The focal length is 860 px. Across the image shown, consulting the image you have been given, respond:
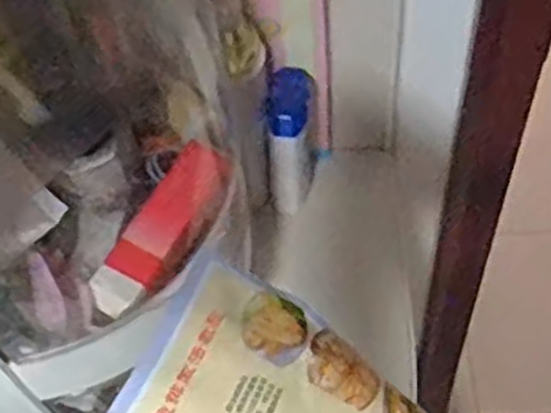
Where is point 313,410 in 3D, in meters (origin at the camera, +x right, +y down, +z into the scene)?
(0.012, 0.065, 0.272)

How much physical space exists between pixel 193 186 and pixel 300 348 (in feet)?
0.747

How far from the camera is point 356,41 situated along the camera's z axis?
625 millimetres

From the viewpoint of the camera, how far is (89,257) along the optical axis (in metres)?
0.507

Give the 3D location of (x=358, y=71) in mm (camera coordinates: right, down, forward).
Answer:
(63, -101, 653)

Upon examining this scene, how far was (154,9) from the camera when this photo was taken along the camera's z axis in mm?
445

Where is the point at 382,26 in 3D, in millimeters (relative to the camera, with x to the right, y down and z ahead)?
(76, -127, 615)

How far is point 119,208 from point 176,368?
10.92 inches

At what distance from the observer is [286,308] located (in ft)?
0.951

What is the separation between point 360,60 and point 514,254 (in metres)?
0.910

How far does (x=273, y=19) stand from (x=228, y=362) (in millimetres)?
365

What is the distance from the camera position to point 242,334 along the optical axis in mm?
274

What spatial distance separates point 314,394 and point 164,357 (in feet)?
0.162

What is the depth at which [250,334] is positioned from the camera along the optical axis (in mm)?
275

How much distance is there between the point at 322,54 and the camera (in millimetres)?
626

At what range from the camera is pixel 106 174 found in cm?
51.2

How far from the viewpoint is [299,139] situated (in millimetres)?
633
